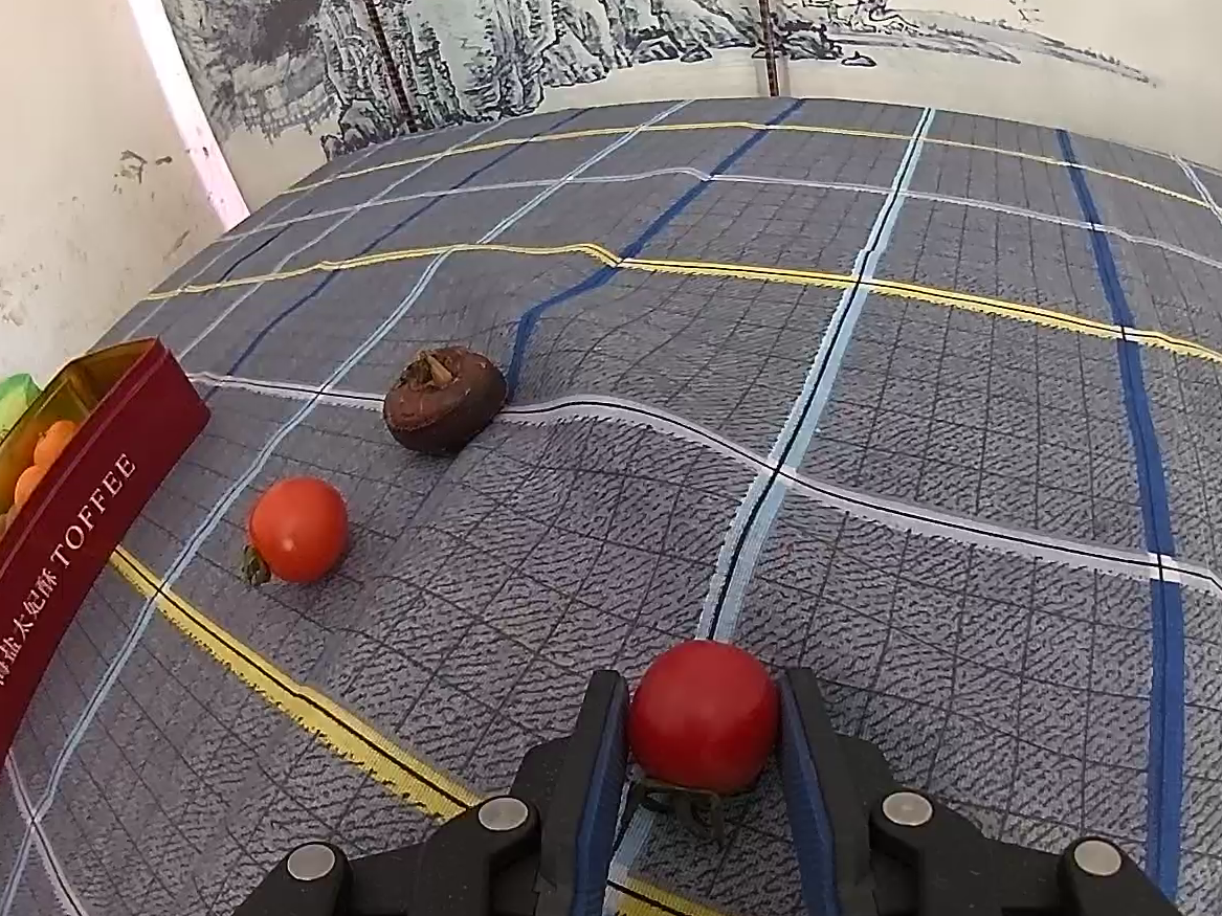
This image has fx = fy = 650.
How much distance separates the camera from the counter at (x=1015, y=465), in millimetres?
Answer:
162 millimetres
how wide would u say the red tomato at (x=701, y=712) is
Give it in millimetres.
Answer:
27 millimetres
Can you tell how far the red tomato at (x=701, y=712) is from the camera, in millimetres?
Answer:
105 millimetres
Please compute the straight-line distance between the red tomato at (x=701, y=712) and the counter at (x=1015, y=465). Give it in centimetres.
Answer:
11.4 centimetres
